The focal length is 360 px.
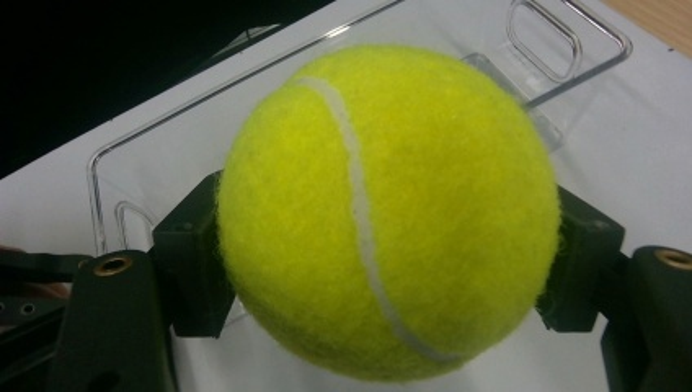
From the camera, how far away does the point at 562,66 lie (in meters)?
0.242

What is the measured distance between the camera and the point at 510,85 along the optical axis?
0.801ft

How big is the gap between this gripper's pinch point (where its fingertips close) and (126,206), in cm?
15.6

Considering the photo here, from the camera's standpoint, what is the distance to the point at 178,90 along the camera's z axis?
30.5cm

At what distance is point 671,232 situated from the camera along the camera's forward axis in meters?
0.188

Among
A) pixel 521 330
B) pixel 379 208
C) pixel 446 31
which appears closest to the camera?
pixel 379 208

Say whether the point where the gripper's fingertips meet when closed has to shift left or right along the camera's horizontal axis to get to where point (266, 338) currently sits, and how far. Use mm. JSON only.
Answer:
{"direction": "left", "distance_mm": 54}

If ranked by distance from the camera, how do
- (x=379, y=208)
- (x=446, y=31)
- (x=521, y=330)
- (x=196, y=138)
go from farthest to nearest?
(x=446, y=31) → (x=196, y=138) → (x=521, y=330) → (x=379, y=208)

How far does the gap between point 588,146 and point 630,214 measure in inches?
1.87

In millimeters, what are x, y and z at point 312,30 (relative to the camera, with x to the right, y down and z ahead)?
(-28, -145, 307)

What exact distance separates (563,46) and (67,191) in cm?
39.0

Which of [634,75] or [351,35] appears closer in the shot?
[634,75]

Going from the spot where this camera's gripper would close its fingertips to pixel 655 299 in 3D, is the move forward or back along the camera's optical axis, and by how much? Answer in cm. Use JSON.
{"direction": "back", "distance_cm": 5.3}

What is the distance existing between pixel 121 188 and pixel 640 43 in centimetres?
34.7

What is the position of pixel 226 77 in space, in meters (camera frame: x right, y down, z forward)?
(-0.102, -0.102, 0.303)

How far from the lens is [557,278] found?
78 millimetres

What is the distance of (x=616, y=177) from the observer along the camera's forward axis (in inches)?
8.12

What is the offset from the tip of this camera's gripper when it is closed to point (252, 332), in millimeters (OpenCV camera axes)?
(-63, 71, 96)

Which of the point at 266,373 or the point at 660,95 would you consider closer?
the point at 266,373

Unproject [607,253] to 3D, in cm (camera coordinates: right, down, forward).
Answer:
(5.4, 1.2, 7.2)

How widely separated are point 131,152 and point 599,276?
220 mm

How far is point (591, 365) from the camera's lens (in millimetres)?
170

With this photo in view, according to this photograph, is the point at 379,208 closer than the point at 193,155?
Yes

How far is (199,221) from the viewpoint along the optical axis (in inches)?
2.97

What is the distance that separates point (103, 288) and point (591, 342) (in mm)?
206

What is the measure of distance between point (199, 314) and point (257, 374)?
0.469 ft

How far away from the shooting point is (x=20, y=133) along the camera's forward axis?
0.905m
